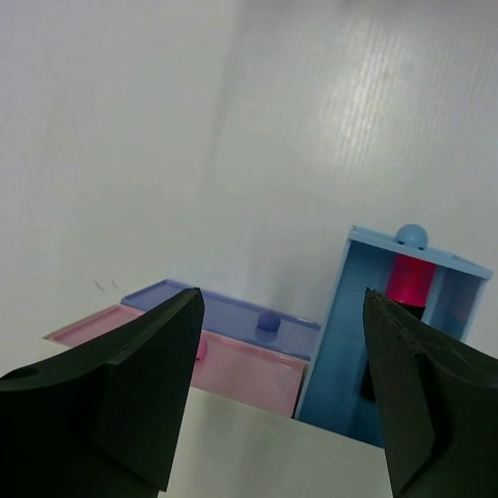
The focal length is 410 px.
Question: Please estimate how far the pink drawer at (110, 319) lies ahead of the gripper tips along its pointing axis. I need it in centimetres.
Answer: 6.8 centimetres

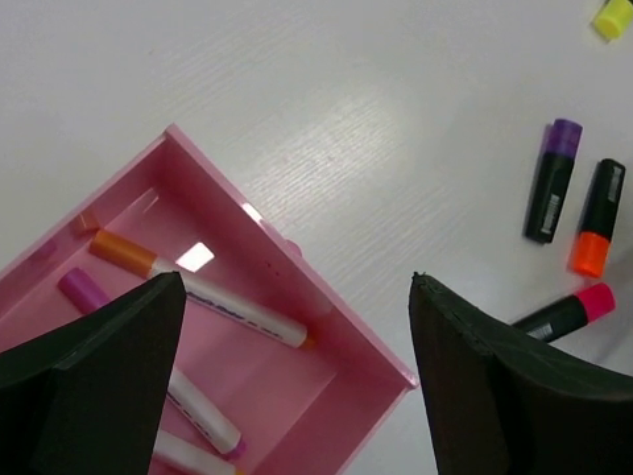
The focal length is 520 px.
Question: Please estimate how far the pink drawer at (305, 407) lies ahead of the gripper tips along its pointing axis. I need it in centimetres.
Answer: 1.9 centimetres

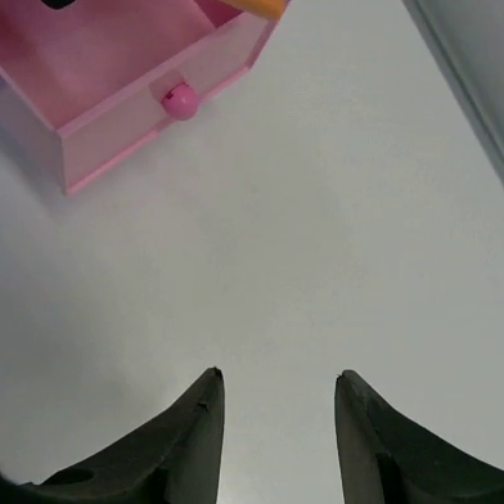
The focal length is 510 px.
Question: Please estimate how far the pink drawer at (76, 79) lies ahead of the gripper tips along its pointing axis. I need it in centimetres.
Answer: 20.0 centimetres

